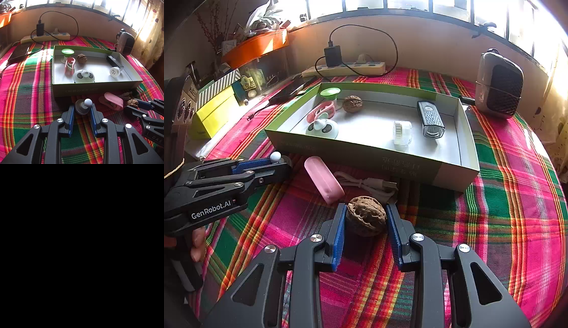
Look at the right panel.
<question>Seen from the camera, which is farther off, the surface at column 325, row 184 or the surface at column 391, row 279?
a) the surface at column 391, row 279
b) the surface at column 325, row 184</question>
<answer>b</answer>
<question>The shallow green-rimmed box at column 371, row 156 is how far from the camera?
a) 23 cm
b) 8 cm
c) 14 cm
d) 38 cm</question>
<answer>c</answer>
<question>What's the 3D distance the pink case at column 325, row 179 to the shallow green-rimmed box at column 371, row 156?
a) 4 cm
b) 3 cm</question>
<answer>a</answer>
<question>Report the depth value at the surface at column 279, row 54.
a) 63 cm
b) 39 cm</question>
<answer>b</answer>
